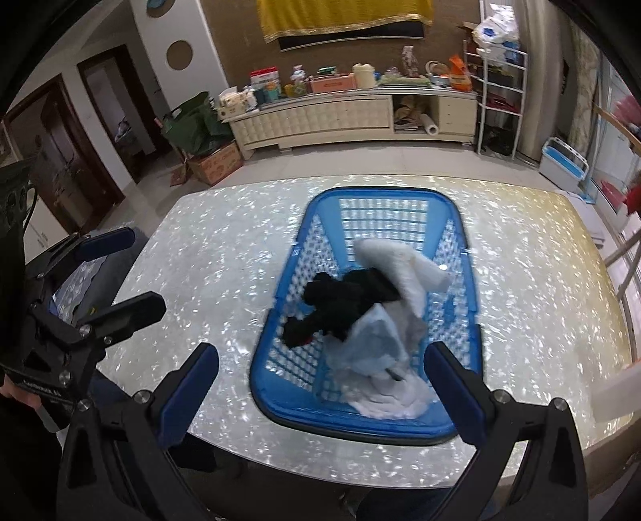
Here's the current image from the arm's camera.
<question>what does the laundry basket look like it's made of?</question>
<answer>It looks like molded plastic.</answer>
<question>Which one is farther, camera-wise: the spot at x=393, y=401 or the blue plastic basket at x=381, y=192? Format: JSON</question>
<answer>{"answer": "blue plastic basket"}</answer>
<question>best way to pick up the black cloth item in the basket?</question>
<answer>Pinch a fold, lift straight up</answer>
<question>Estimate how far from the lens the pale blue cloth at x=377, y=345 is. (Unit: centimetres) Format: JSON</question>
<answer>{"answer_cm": 22}</answer>
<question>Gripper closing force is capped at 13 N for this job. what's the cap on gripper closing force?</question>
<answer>13 N</answer>
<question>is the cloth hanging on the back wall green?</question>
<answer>No, the cloth hanging on the back wall is yellow.</answer>
